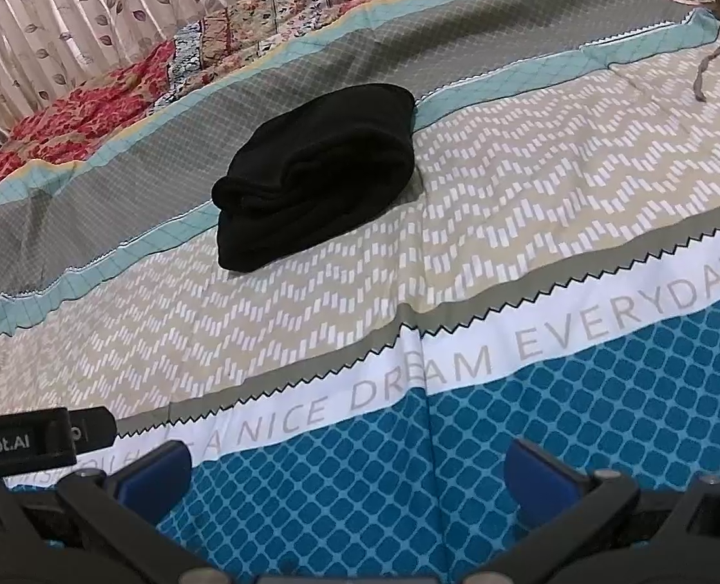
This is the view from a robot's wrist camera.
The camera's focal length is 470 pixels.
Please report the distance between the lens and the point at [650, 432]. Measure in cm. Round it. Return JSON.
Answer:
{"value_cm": 16}
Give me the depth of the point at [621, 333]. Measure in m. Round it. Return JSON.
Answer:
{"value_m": 0.20}
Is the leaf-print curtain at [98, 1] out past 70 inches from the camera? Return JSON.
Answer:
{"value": false}
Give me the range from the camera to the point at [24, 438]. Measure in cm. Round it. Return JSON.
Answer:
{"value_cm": 12}
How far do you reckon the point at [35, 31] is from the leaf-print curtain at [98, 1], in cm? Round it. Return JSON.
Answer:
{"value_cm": 26}
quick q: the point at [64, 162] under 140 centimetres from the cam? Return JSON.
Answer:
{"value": true}
